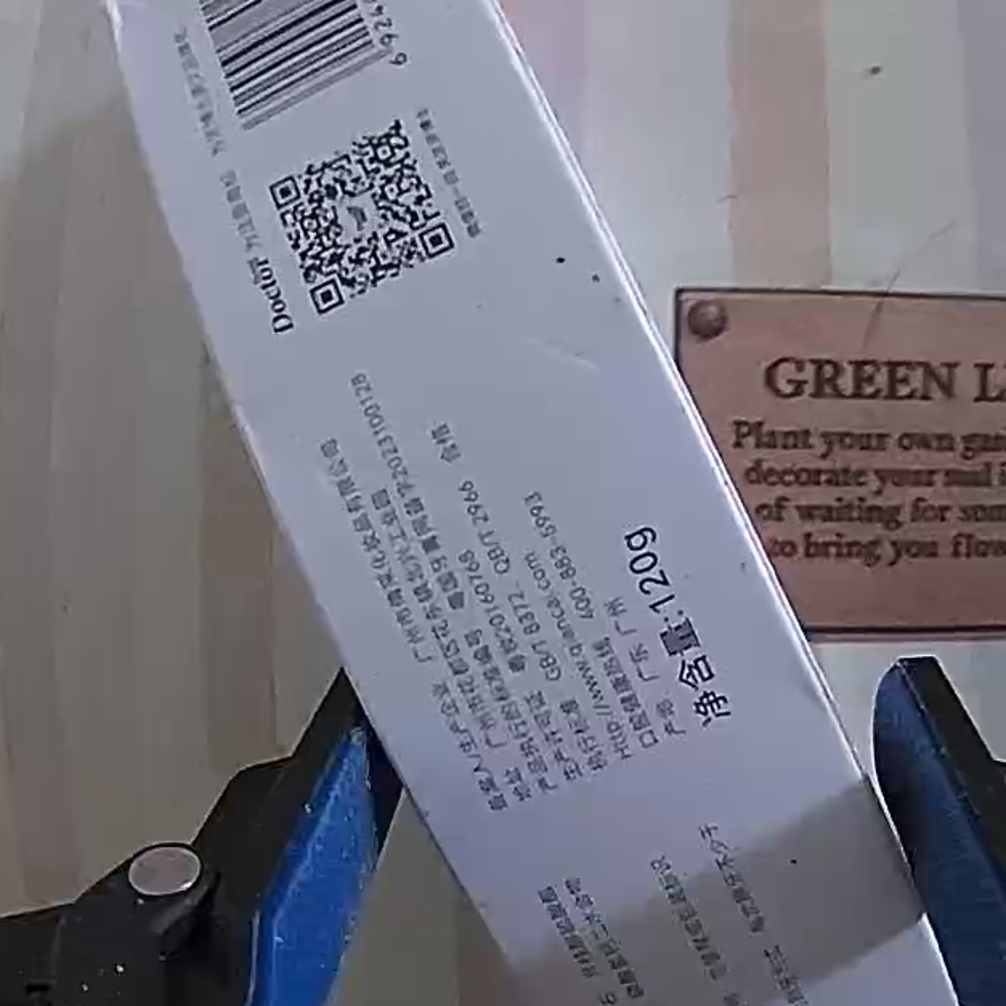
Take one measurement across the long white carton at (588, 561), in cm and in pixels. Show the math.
True size ≈ 4.4 cm
Opposite edges: (352, 674), (733, 493)
Apparent size = sqrt((733 - 352)^2 + (674 - 493)^2) = 422 px
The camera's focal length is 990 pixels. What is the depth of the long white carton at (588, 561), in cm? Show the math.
Distance from the camera = focal length * true size / apparent size = 990 * 4.4 / 422 = 10.3 cm
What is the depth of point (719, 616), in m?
0.10
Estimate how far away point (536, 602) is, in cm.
9.8
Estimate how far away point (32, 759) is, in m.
0.14
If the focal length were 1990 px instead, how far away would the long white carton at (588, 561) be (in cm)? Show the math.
Distance from the camera = focal length * true size / apparent size = 1990 * 4.4 / 422 = 20.7 cm
